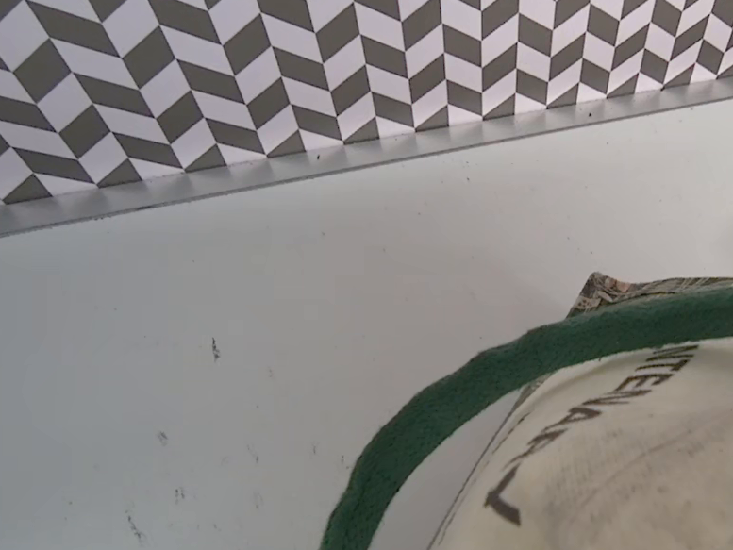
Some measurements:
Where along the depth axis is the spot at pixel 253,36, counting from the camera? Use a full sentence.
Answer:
The range from the camera to the spot at pixel 253,36 is 44.2 cm.
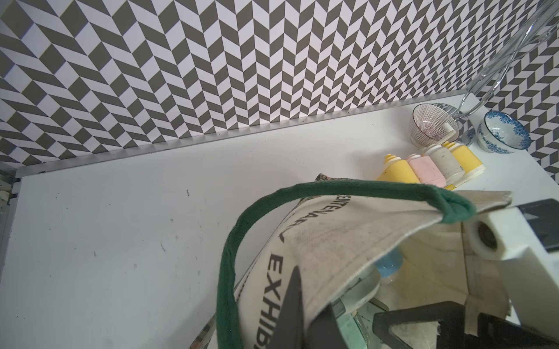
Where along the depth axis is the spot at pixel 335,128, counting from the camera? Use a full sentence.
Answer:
The range from the camera to the spot at pixel 335,128 is 58.1 cm.
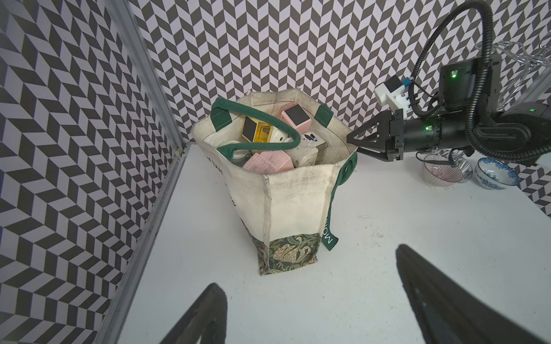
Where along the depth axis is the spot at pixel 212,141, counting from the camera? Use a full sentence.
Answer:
The range from the camera to the spot at pixel 212,141 is 36.5 cm.
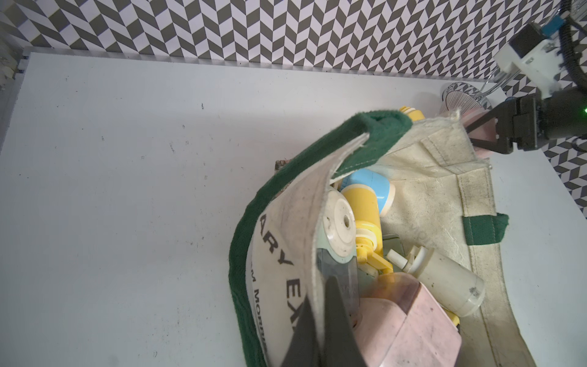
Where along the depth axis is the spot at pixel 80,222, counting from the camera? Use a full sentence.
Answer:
The range from the camera to the spot at pixel 80,222 is 25.9 cm.
